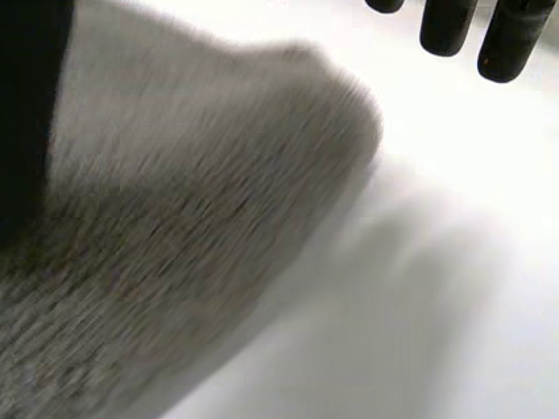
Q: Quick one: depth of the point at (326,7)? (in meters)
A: 0.542
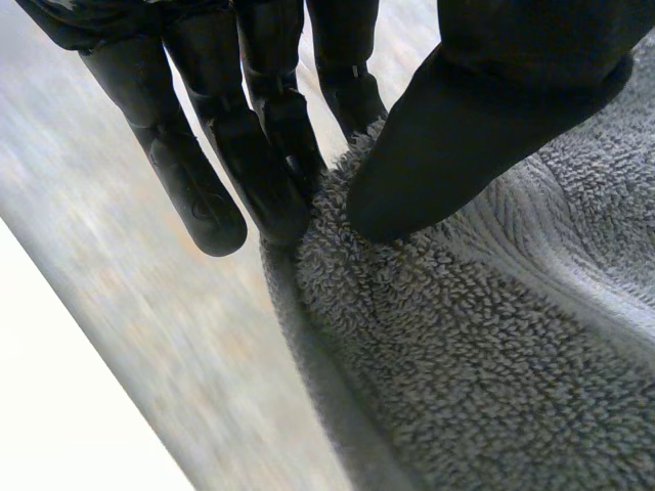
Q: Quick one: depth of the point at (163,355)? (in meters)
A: 0.640
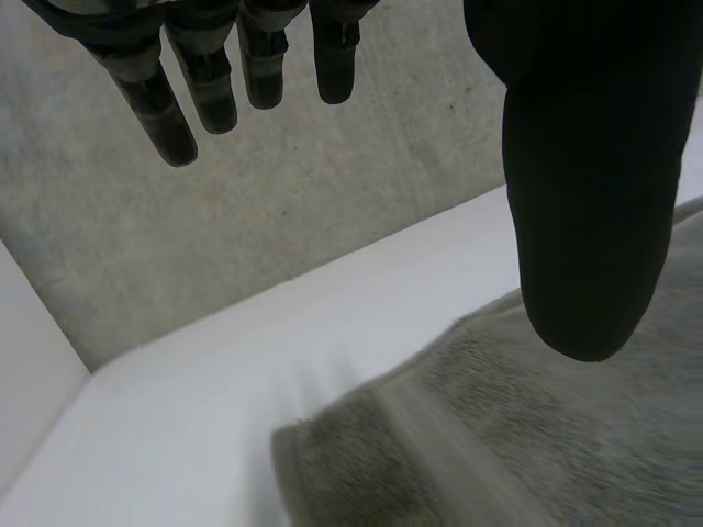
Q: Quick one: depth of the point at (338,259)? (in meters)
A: 0.674
